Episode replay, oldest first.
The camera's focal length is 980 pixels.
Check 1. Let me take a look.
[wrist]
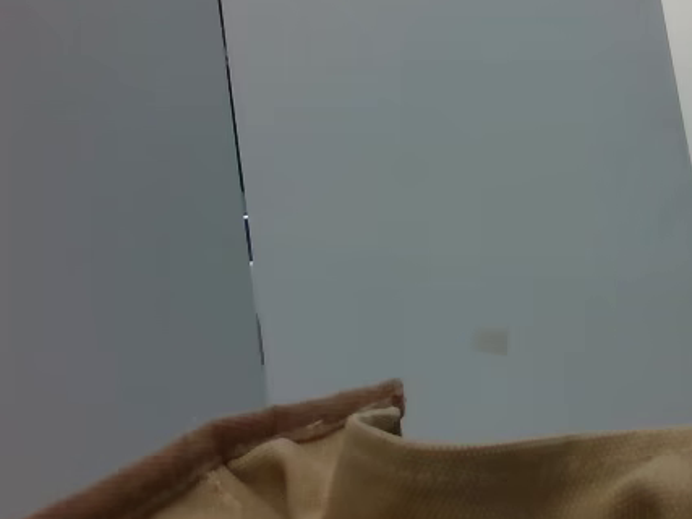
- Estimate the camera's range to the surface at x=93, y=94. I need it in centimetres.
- 71.0 cm.
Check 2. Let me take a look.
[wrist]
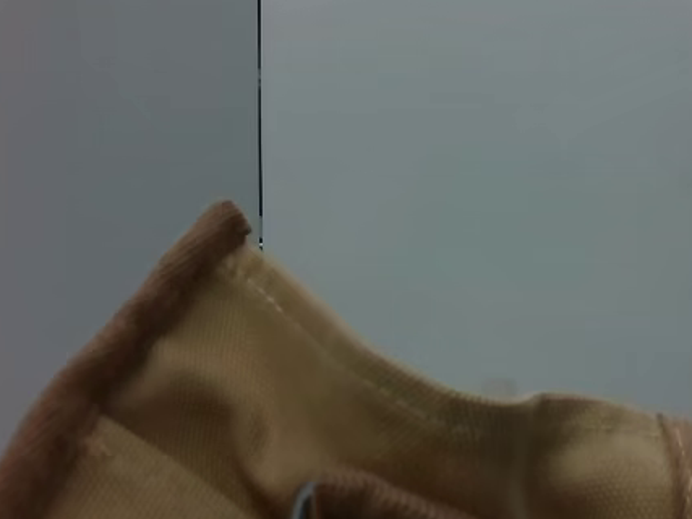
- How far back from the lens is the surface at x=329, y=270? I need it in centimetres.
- 83.1 cm.
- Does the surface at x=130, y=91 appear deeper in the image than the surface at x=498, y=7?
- No.
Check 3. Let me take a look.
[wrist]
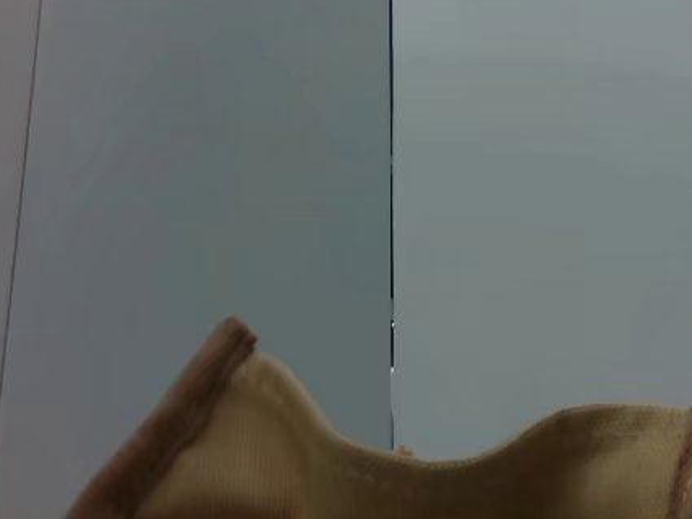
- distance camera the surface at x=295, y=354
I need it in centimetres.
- 75.9 cm.
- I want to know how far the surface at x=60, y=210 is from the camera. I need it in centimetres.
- 59.0 cm.
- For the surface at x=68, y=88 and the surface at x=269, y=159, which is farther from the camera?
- The surface at x=269, y=159.
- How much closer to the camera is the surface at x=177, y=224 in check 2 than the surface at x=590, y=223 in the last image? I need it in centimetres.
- 15.6 cm.
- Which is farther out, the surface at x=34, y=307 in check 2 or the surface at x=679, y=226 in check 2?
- The surface at x=679, y=226 in check 2.
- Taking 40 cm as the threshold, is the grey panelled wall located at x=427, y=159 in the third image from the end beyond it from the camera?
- Yes.
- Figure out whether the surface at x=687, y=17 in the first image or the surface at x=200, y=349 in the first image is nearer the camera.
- The surface at x=200, y=349 in the first image.
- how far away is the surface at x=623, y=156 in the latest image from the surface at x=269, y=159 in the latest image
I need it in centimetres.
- 34.8 cm.
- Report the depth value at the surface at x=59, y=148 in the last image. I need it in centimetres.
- 59.5 cm.
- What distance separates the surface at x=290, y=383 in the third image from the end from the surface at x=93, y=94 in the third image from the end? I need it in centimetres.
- 28.5 cm.
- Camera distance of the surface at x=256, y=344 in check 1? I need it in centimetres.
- 84.0 cm.
